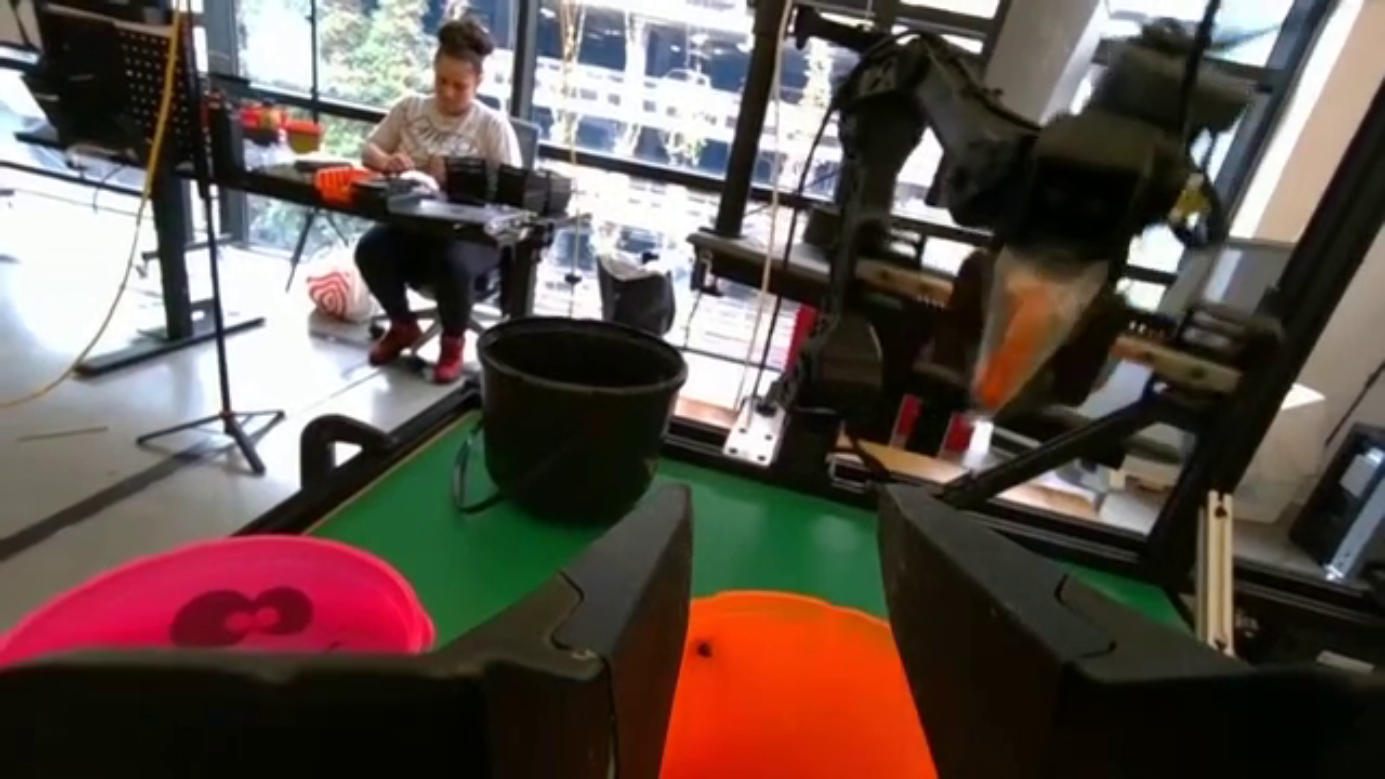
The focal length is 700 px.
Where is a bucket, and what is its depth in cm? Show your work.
Pixel: (550, 446)
Opposite edges: (483, 421), (667, 421)
Apparent size = 667 - 483 = 184 px
Physical size ≈ 14.7 cm
Depth = focal length × physical size / apparent size = 700 × 14.7 / 184 = 55.9 cm
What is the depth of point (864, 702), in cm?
33.1
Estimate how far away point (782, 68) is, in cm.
110.0
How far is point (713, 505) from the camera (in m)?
0.654
